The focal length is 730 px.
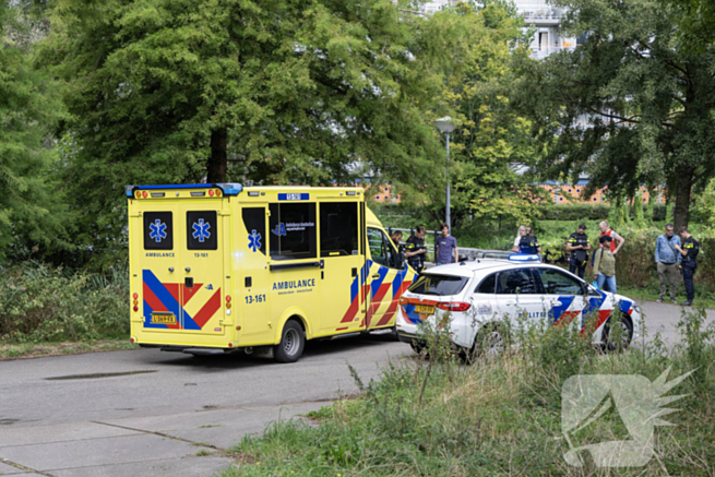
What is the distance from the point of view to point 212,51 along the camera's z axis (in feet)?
50.0

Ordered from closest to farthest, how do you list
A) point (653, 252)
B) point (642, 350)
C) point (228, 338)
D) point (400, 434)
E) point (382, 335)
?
point (400, 434), point (642, 350), point (228, 338), point (382, 335), point (653, 252)

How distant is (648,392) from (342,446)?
268 cm

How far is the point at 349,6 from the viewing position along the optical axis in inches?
649

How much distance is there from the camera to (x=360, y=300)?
12.5 meters

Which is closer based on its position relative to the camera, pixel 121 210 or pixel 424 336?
pixel 424 336

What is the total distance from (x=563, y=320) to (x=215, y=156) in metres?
11.5

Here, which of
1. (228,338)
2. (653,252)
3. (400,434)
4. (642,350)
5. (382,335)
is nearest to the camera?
(400,434)

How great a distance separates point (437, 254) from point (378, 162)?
299 centimetres

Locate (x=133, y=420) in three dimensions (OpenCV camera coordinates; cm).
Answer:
(-237, 193, 771)

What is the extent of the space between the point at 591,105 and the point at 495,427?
19.7 m

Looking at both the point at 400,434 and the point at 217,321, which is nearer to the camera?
the point at 400,434

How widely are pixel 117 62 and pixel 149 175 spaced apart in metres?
2.34

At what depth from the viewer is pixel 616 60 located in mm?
21599

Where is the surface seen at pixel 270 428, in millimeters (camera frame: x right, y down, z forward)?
(-799, 1737, 6672)

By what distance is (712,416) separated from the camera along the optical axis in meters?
5.81

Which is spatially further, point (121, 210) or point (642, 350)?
point (121, 210)

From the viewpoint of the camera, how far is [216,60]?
15083 millimetres

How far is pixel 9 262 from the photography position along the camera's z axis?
47.6ft

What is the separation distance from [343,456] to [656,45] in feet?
61.6

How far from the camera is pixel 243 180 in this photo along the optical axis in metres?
18.9

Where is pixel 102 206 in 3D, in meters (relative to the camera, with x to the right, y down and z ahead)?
(-5.62, -0.70, 16.03)

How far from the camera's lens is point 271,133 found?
624 inches
